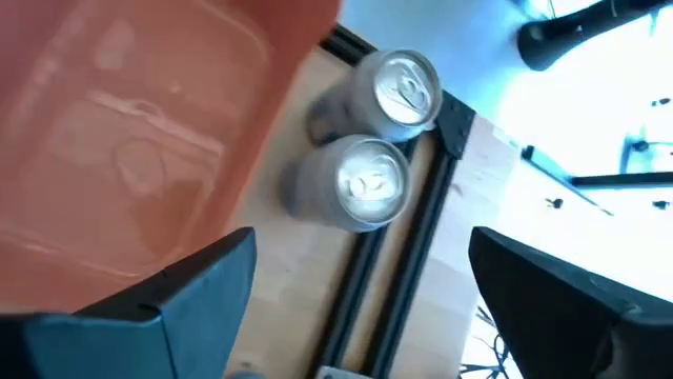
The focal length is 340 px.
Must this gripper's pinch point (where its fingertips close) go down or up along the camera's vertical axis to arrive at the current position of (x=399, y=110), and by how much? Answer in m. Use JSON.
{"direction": "up", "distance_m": 0.070}

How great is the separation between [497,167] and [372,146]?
10.51 inches

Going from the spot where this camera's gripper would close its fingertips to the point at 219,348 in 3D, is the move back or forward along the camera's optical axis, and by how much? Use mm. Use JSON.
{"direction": "back", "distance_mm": 29}

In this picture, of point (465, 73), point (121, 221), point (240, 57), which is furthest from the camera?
point (465, 73)

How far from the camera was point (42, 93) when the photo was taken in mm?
249

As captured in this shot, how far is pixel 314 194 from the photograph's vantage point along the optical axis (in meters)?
0.224

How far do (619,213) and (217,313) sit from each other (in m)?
2.199

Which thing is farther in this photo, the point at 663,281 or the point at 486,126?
the point at 663,281

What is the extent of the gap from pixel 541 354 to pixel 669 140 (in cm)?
216.1

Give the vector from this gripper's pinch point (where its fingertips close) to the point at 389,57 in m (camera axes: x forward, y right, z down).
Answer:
(0.113, 0.025, -0.105)

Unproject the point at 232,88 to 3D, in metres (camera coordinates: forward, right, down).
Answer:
(0.300, -0.091, -0.089)

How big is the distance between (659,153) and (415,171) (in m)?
1.929

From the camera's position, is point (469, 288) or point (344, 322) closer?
point (344, 322)

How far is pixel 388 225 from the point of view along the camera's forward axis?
345 mm

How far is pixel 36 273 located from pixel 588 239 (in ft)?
6.549

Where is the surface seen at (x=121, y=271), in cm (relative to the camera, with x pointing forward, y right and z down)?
(26.3, -16.7, 6.4)

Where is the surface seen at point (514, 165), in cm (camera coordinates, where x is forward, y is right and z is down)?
(42.4, 22.4, -2.9)

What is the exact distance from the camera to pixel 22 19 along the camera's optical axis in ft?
0.815

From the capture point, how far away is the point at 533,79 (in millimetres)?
1516

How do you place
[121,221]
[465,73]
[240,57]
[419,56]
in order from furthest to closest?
[465,73]
[240,57]
[121,221]
[419,56]

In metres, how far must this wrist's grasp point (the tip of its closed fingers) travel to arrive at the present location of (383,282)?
0.254

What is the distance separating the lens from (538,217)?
150.9 centimetres

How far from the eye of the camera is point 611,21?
1.229m

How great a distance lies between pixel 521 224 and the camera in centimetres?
146.9

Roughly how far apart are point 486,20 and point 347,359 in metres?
1.536

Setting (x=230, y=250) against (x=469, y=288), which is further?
(x=469, y=288)

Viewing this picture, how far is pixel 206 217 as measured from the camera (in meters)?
0.284
